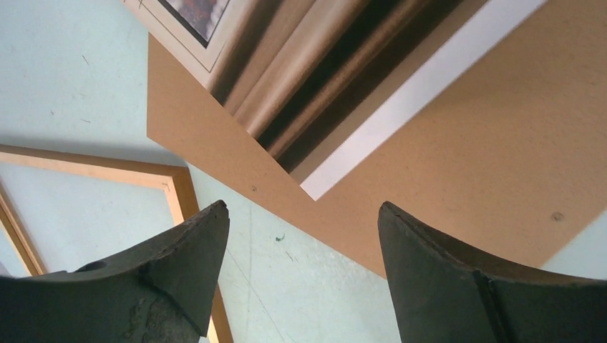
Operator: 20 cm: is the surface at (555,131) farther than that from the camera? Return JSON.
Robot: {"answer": false}
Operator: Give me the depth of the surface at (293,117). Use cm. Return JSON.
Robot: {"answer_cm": 20.7}
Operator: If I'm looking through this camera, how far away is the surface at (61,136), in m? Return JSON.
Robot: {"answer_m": 0.346}
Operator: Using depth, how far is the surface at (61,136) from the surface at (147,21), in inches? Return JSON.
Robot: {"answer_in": 8.4}
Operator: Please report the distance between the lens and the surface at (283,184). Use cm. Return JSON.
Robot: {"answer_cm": 23.2}
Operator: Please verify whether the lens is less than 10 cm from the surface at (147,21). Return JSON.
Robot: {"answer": false}
